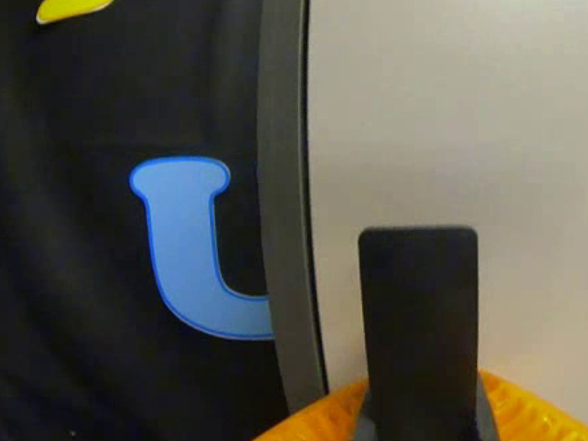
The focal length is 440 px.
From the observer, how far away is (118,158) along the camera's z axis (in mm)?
613

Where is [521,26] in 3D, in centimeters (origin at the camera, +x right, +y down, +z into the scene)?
(6.7, -7.0, 11.0)

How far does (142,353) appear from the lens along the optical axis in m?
0.645

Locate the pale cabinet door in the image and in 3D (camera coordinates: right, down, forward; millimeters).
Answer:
(573, 92), at (85, -46, 110)

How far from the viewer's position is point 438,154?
0.123m

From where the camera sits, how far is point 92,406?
0.683 metres

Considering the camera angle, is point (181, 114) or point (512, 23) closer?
point (512, 23)

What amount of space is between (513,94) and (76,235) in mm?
669

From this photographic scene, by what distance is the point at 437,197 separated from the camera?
0.412ft

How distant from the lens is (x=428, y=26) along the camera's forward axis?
0.117 m

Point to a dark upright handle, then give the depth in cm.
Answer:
[418,358], 10.4 cm

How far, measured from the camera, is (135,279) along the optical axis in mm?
631

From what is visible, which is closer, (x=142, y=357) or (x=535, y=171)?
(x=535, y=171)

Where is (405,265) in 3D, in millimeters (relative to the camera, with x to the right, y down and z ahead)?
(26, 12, 101)

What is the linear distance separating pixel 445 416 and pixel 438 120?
98mm

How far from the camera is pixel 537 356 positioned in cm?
13.1

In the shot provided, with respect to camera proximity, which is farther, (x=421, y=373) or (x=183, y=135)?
(x=183, y=135)

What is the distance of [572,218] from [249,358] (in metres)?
0.578

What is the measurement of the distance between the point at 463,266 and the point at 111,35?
688mm
